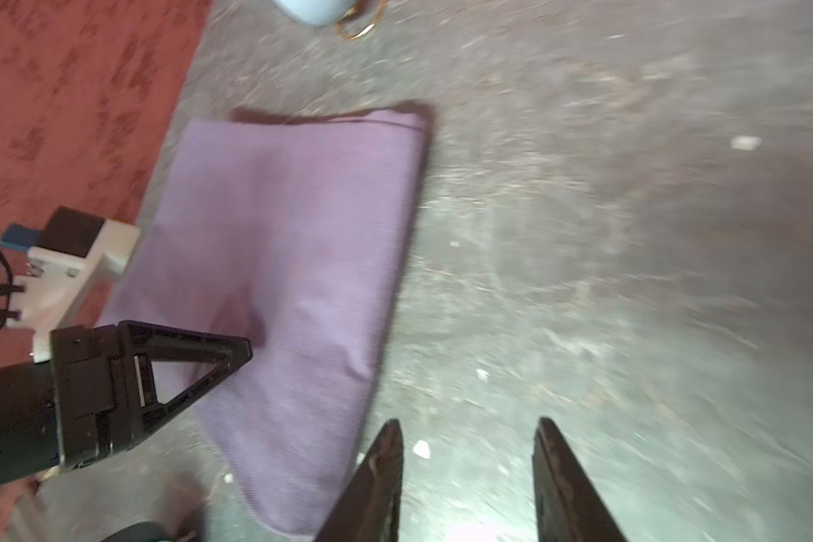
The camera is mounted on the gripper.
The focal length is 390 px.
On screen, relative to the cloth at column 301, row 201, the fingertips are lower.
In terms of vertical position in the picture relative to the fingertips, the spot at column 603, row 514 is further down.
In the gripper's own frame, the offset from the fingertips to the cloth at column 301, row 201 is 132 mm to the left, 45 mm down and 240 mm forward.
